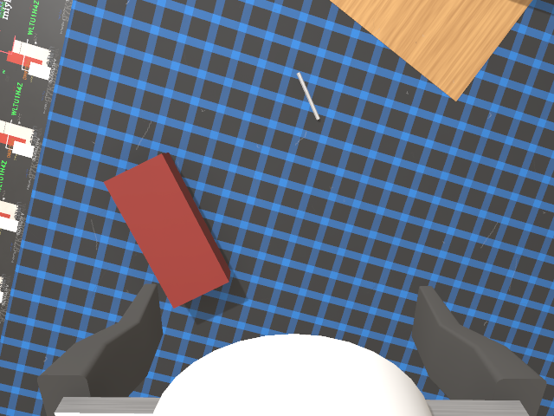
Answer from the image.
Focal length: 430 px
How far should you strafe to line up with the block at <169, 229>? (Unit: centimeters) left by 9.8 cm
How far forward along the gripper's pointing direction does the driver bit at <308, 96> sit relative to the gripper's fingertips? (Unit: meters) 0.267 m
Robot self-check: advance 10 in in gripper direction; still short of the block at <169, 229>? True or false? false
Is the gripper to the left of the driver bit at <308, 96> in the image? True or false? true
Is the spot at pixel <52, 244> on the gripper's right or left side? left
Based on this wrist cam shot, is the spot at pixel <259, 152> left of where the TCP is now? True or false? true
